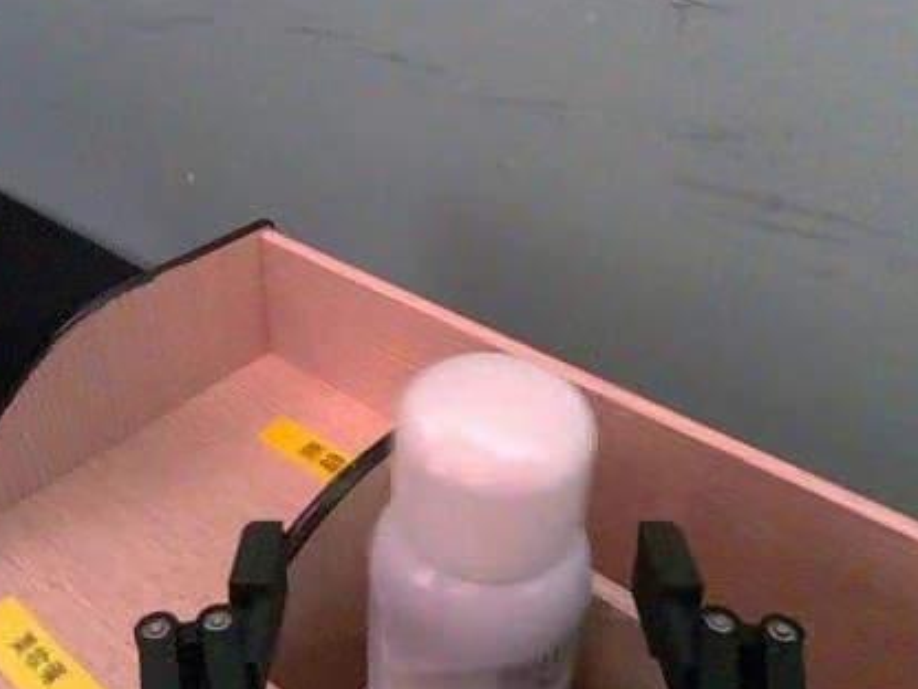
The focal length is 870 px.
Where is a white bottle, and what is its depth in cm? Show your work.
Location: (482, 562)
Opposite edges: (374, 540), (588, 548)
Size in the image = √((588 - 374)² + (548 - 540)²) = 214 px
True size ≈ 4.0 cm
Distance = focal length · true size / size in the image = 870 · 4.0 / 214 = 16.3 cm
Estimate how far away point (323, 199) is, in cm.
43.1
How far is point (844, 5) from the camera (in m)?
0.252
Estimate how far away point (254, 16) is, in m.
0.408
